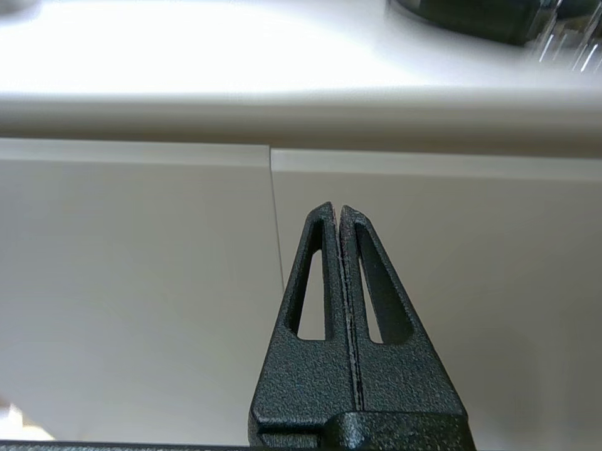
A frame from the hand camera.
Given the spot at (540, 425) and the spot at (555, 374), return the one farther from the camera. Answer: spot at (540, 425)
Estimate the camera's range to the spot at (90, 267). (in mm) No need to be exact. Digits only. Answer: 387
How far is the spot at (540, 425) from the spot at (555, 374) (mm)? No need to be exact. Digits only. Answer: 105
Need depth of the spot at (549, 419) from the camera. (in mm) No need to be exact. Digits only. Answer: 459
